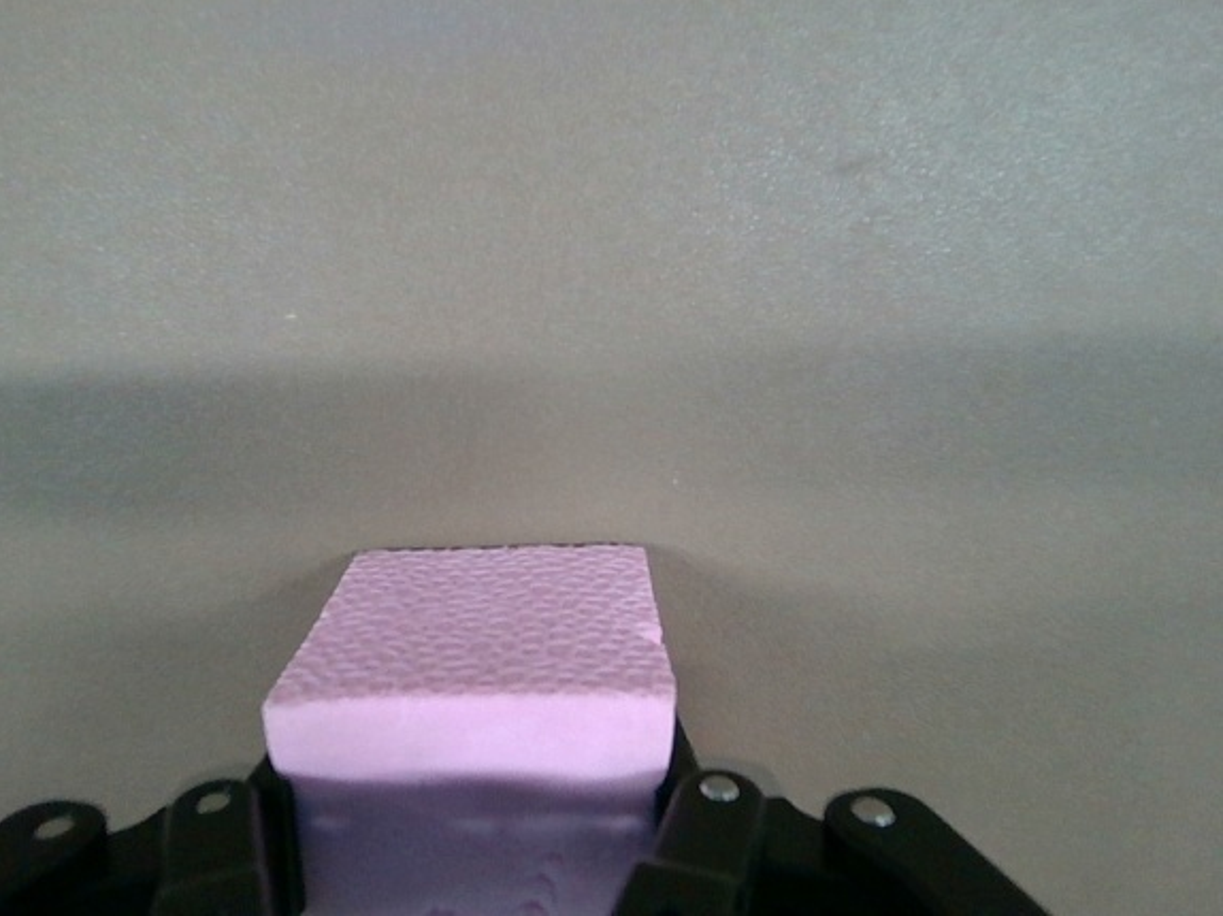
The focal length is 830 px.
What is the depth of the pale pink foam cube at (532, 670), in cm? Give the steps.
True span ≈ 5.6 cm
Endpoints: (292, 660), (673, 677)
Apparent span = √((673 − 292)² + (677 − 660)²) = 381 px
Distance from the camera = focal length × true span / apparent span = 830 × 5.6 / 381 = 12.2 cm
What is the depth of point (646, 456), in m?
0.172
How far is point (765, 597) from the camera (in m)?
0.175
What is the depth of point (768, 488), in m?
0.172
